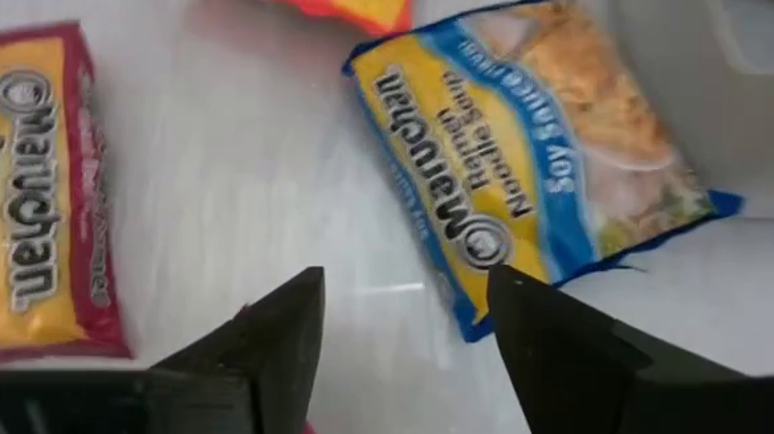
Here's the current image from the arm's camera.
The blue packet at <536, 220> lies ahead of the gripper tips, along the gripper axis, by 5.2cm.
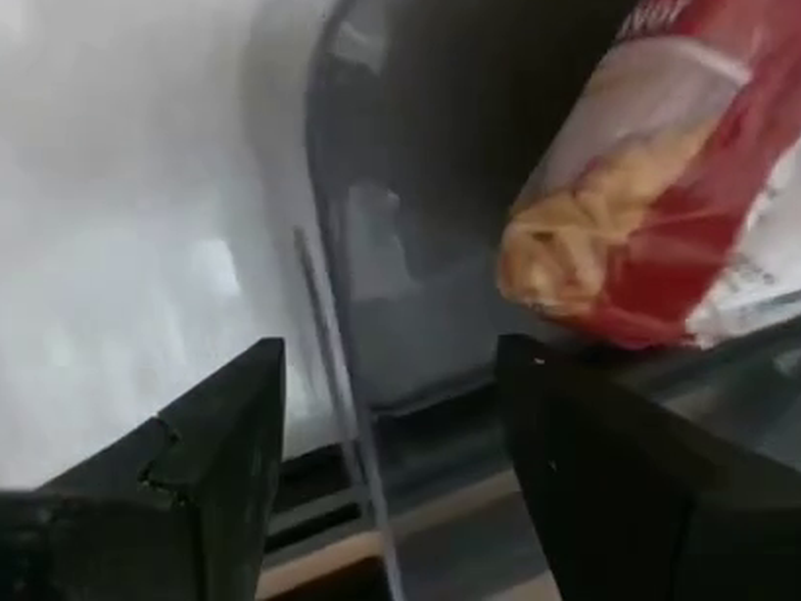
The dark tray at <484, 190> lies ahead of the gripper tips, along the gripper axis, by 7.3cm.
